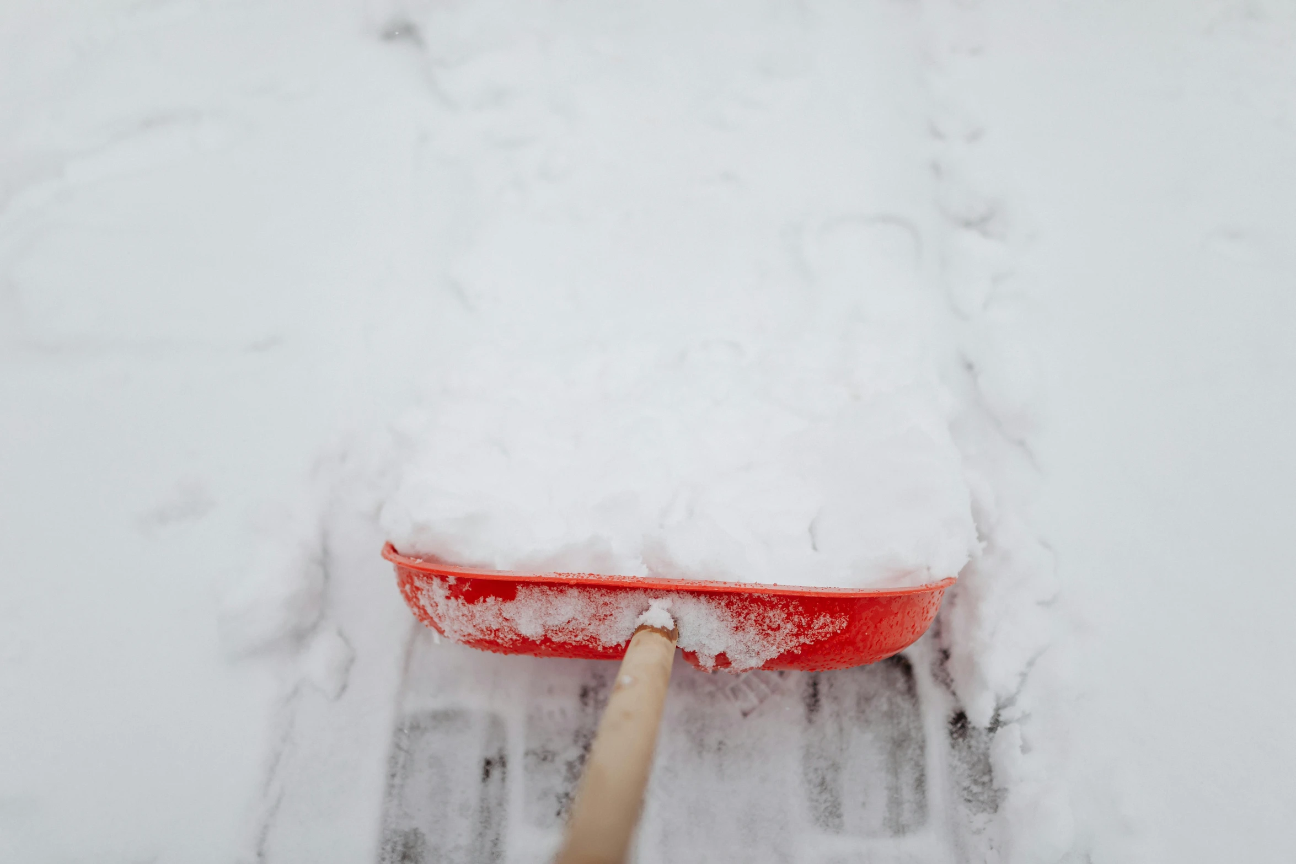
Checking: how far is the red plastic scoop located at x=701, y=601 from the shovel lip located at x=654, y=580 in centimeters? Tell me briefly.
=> I'd say 4.6 cm.
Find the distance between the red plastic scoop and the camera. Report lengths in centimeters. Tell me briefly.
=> Looks like 68.3 cm.
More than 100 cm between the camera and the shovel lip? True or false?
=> False
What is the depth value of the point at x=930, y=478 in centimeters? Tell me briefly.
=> Estimated at 77.4 cm.
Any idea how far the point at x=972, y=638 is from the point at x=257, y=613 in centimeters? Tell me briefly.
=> I'd say 71.5 cm.
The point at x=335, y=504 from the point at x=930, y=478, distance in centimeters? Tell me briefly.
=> 61.0 cm or so.
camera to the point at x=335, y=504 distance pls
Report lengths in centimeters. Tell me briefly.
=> It's roughly 92.6 cm from the lens.
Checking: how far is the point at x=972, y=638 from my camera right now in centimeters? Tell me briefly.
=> Roughly 85.5 cm.
